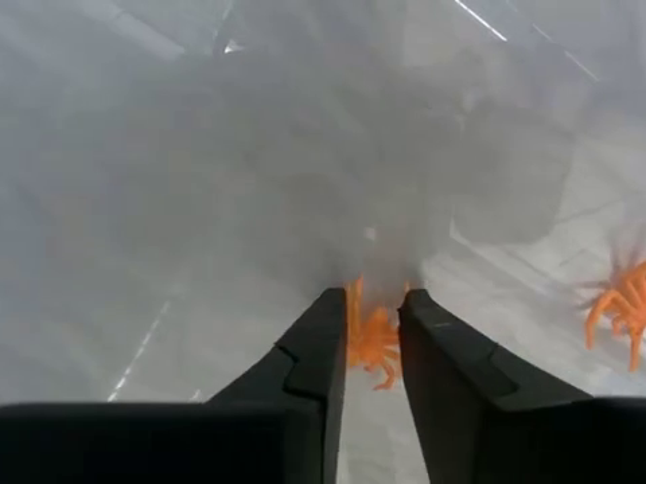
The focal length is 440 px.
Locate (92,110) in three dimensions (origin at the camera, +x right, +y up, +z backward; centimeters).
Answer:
(-4.3, 2.5, -8.4)

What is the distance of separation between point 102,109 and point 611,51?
0.319 ft

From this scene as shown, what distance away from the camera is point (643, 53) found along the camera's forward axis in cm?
8.1

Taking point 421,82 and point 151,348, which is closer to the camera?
point 421,82

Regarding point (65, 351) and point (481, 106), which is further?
point (65, 351)

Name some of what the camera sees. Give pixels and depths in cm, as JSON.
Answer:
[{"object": "small orange spider", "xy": [374, 342], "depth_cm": 10.8}]

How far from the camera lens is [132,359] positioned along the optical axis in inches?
4.30

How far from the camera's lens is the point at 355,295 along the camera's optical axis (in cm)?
10.3

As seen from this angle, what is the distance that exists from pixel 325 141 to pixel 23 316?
8.0 centimetres

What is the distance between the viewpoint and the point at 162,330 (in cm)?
10.6

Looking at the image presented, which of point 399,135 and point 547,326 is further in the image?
point 547,326

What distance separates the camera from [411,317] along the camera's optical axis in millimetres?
92

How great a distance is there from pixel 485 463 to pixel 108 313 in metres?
0.085

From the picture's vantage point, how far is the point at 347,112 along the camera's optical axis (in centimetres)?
8.5

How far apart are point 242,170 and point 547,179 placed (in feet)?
0.209

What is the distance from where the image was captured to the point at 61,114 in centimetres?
8.4

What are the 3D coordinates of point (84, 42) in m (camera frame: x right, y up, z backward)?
(-0.042, 0.035, -0.078)

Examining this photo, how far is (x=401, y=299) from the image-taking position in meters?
0.104
